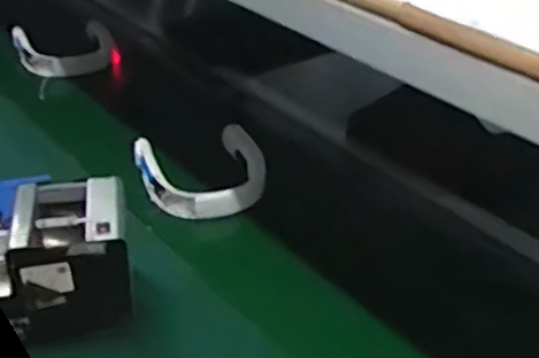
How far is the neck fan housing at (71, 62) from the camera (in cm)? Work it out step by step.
Opposite edges: (17, 52), (116, 46)
Real span ≈ 19.9 cm
Span in the image = sqrt((116 - 17)^2 + (52 - 46)^2) = 99 px
Focal length ≈ 690 px
Depth = focal length * real span / span in the image = 690 * 19.9 / 99 = 138.7 cm
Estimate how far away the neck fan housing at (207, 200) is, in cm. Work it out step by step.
Opposite edges: (134, 163), (266, 163)
Real span ≈ 20.6 cm
Span in the image = 266 - 134 = 132 px
Depth = focal length * real span / span in the image = 690 * 20.6 / 132 = 107.7 cm
